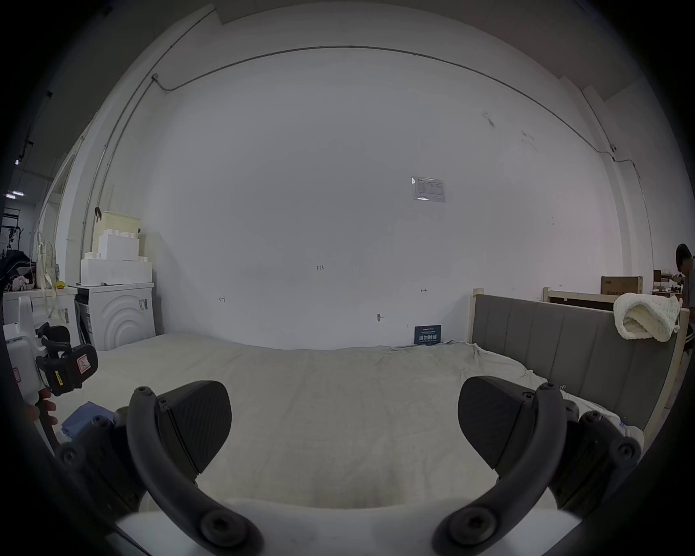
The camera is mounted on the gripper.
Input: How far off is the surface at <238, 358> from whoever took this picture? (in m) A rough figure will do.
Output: 0.88 m
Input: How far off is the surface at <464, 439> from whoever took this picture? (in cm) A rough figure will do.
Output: 36 cm
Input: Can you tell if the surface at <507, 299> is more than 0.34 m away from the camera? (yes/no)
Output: Yes
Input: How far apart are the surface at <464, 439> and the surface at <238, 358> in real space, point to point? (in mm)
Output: 989 mm
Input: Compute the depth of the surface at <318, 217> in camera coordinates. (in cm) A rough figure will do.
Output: 116 cm
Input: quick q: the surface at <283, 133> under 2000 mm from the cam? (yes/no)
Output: Yes
